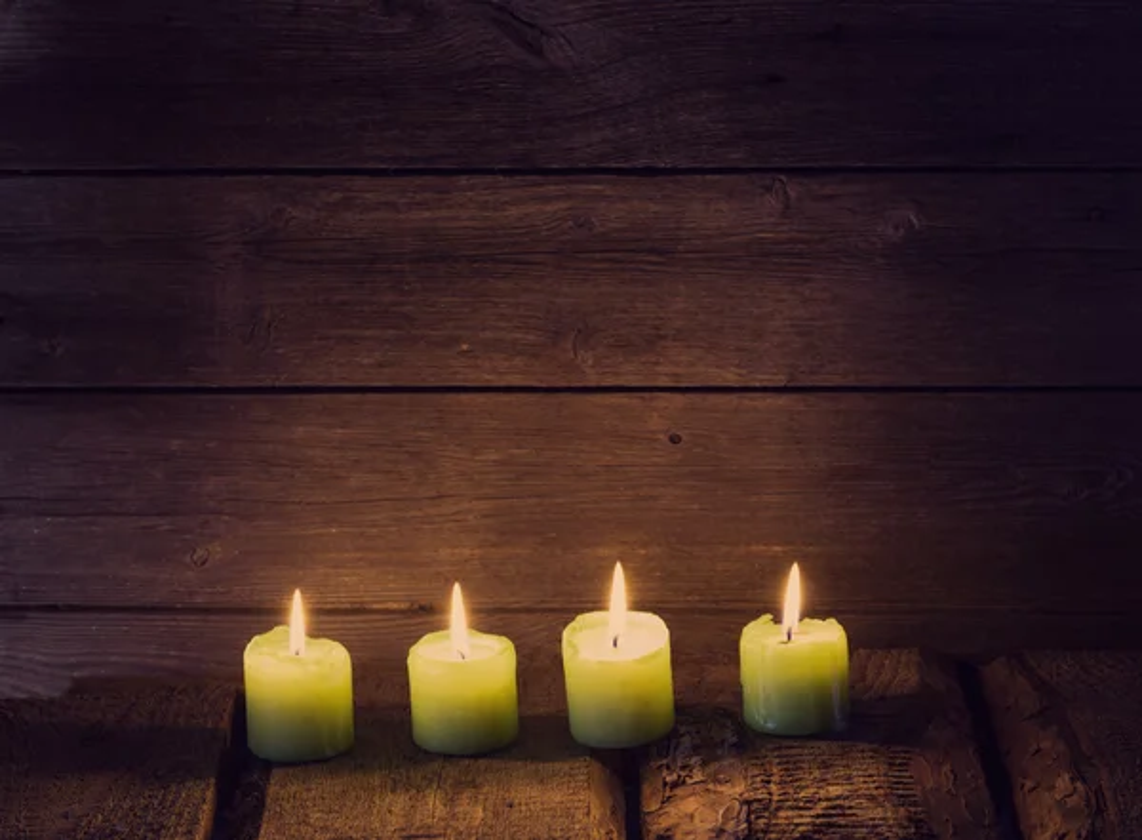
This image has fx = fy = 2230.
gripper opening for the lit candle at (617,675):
47 millimetres
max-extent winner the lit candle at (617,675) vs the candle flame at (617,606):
the lit candle
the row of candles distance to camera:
1002 millimetres
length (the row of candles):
269 millimetres
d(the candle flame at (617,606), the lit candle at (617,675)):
38 millimetres
